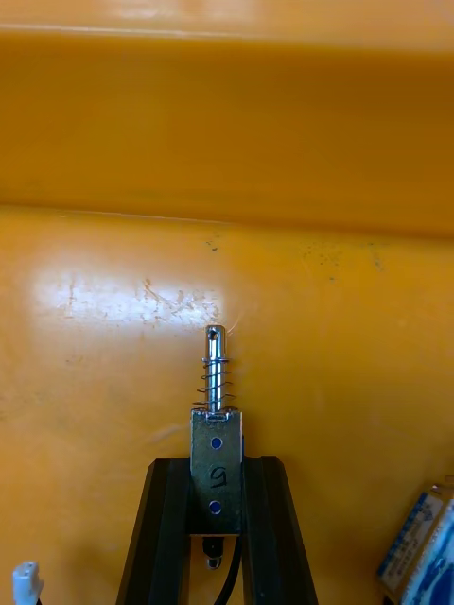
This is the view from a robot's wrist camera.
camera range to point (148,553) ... 2.8 inches.
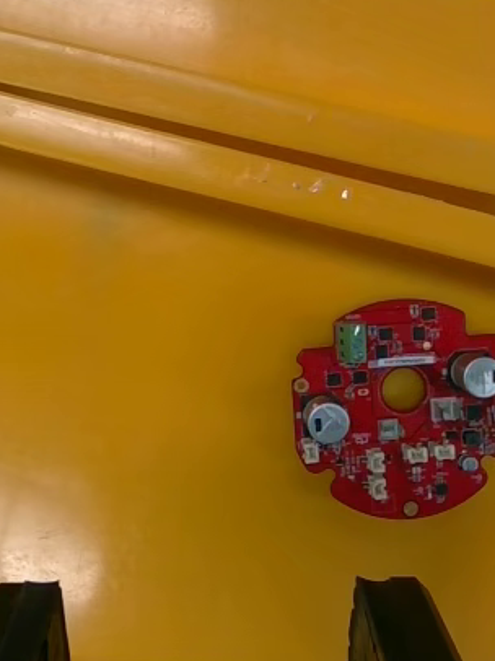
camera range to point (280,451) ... 11.0 inches.
